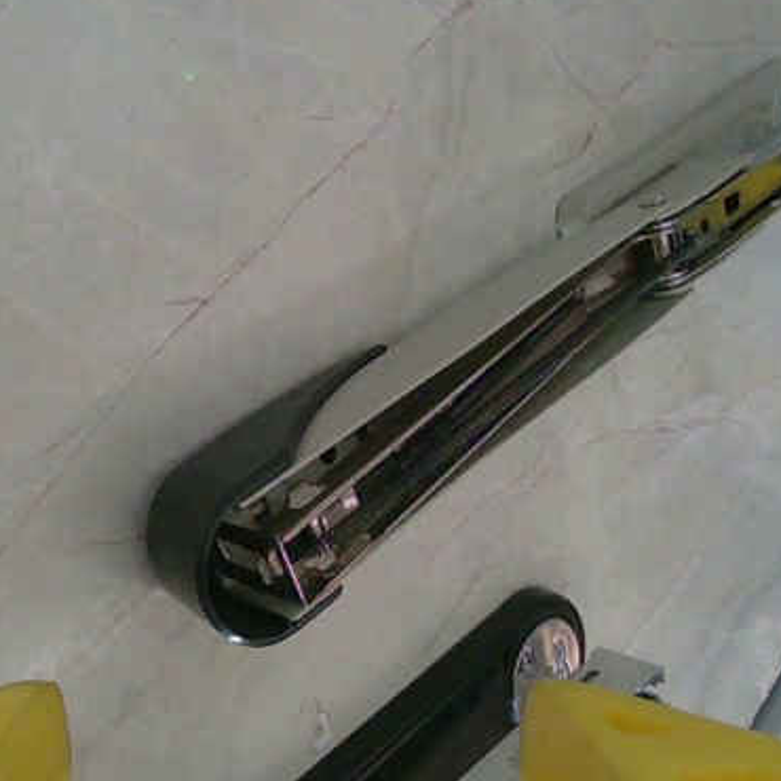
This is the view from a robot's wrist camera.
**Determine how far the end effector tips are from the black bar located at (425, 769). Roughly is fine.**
0.10 metres.

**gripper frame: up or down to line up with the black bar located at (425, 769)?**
Down.

